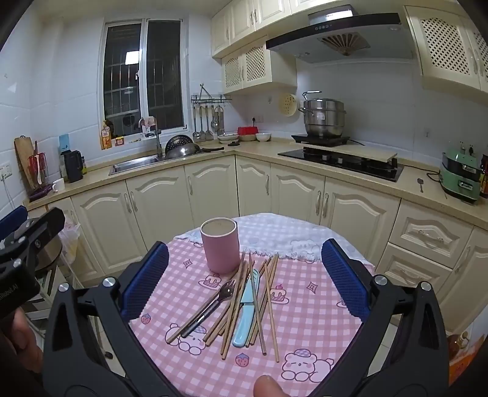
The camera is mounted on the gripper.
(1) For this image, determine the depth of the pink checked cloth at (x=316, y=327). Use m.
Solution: 0.249
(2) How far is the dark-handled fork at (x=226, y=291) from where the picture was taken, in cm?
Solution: 34.9
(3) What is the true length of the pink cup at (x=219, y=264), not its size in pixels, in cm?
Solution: 13.3
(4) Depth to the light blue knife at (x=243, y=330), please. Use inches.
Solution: 10.2
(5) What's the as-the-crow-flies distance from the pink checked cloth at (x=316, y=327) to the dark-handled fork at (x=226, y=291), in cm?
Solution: 19.6
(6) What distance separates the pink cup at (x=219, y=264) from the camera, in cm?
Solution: 39.6
